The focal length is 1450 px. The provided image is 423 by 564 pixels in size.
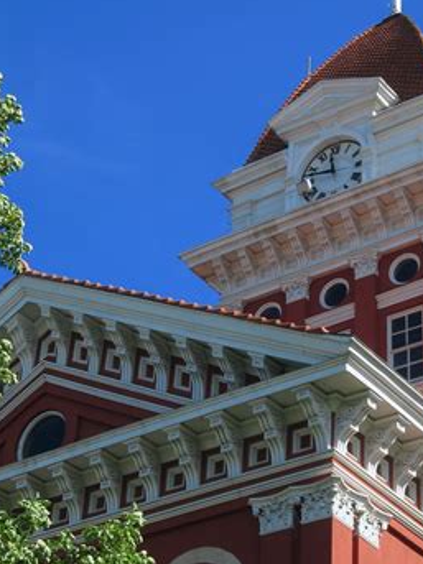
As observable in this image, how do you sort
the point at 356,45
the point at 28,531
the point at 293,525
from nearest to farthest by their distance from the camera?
the point at 28,531
the point at 293,525
the point at 356,45

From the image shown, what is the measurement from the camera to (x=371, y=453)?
63.8 feet

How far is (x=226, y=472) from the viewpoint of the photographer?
65.8ft

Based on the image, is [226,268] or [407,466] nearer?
[407,466]

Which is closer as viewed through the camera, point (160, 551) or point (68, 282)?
point (160, 551)

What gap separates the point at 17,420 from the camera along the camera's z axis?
24.4 meters

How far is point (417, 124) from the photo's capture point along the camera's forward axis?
102 feet

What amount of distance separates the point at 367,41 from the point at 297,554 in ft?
66.2

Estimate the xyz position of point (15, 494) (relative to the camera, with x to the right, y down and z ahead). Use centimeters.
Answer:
(-296, 321, 2203)

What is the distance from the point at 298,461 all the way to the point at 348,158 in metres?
13.8

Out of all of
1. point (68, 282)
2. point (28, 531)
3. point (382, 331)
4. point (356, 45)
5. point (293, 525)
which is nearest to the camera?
point (28, 531)

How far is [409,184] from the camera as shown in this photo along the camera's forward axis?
29294 mm

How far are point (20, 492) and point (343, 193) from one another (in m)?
11.1

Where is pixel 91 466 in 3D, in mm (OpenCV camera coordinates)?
(-1754, 2692, 21225)

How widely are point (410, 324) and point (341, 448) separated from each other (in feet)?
31.5

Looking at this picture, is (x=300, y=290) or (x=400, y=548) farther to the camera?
(x=300, y=290)

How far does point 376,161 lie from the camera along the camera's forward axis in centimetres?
3094

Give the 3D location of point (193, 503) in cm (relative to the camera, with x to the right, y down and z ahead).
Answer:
(-25, 308, 2009)

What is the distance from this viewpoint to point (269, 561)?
61.2 ft

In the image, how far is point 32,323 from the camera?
81.8 feet

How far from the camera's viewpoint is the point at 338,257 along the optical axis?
99.2 ft

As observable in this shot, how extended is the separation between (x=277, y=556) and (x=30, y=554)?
18.5 feet

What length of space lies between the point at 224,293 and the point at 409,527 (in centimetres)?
1292
